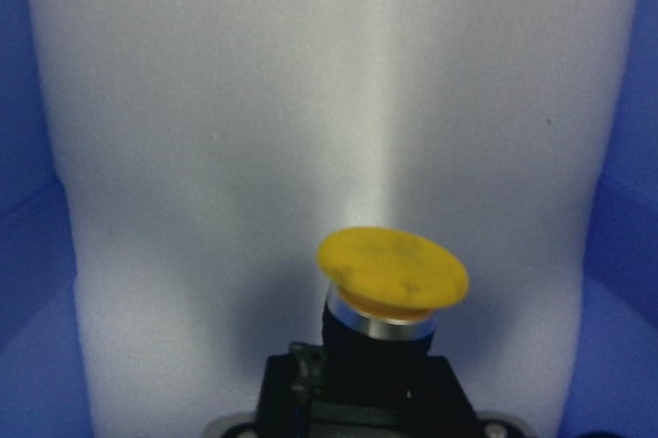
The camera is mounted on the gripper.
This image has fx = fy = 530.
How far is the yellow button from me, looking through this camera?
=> ~141 millimetres
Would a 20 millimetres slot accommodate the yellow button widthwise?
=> No
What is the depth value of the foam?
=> ~160 millimetres
